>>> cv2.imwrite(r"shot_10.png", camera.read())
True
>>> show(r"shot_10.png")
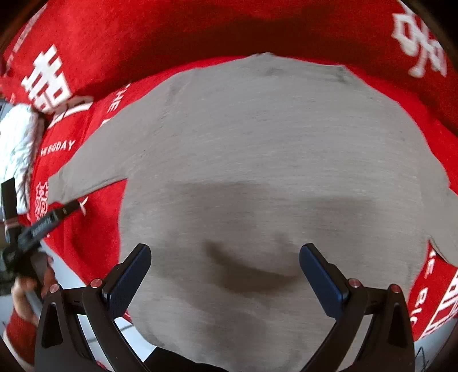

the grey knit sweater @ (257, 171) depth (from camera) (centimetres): 17.5
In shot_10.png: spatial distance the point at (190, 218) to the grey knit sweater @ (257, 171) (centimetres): 8.7
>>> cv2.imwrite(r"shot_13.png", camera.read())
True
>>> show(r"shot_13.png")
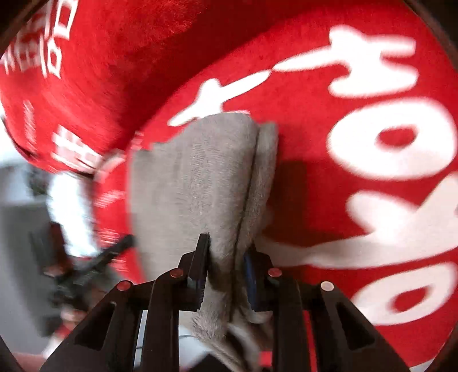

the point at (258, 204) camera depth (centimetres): 11.1
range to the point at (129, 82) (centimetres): 26.1
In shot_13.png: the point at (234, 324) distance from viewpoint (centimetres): 11.7
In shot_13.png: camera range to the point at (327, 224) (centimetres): 13.9
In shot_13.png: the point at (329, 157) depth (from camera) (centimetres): 13.6
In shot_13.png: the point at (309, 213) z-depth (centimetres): 15.0
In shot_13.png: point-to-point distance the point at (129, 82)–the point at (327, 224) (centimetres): 40.0
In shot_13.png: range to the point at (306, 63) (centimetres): 14.1
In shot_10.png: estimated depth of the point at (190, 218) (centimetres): 18.9
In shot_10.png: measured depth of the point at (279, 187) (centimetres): 16.9
